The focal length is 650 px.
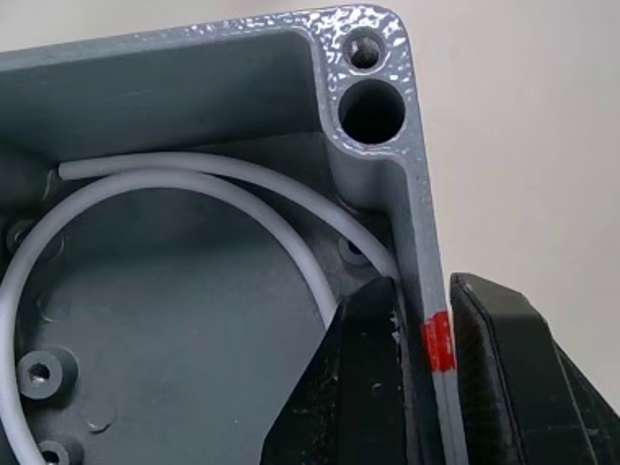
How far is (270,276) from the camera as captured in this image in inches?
4.45

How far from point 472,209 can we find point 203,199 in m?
0.050

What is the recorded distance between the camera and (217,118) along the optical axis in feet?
0.327

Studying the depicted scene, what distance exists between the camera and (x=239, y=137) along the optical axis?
11.1cm

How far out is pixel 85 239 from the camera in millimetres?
117

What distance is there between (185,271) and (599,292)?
75 millimetres

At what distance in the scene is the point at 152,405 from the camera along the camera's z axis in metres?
0.114

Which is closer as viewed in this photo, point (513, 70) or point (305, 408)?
point (305, 408)

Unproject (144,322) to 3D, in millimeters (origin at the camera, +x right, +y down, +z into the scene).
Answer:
(-29, 16, 115)

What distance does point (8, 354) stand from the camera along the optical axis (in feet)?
0.363

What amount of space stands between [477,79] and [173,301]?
0.230 ft

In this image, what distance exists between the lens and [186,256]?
11.5 centimetres

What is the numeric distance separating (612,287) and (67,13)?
4.70 inches

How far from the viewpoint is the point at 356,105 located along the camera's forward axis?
7.8 cm

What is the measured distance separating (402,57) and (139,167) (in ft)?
0.184

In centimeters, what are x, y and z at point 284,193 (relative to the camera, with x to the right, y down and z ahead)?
(-0.4, -0.7, 10.9)

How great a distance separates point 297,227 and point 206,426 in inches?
1.51

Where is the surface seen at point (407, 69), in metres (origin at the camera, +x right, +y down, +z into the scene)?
(0.011, -0.019, 0.074)

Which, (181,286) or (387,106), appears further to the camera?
(181,286)

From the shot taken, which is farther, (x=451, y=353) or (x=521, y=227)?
(x=521, y=227)

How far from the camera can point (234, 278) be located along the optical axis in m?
0.114
